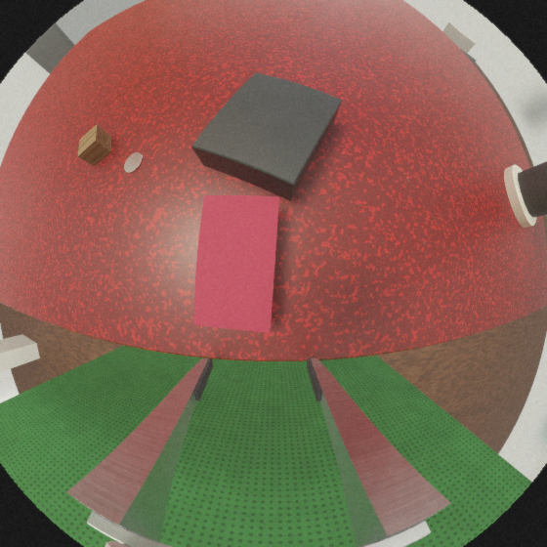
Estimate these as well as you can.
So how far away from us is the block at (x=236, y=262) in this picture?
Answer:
110 mm
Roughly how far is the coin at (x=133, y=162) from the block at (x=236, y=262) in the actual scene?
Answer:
136 mm
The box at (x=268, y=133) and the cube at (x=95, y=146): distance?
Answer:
165 mm
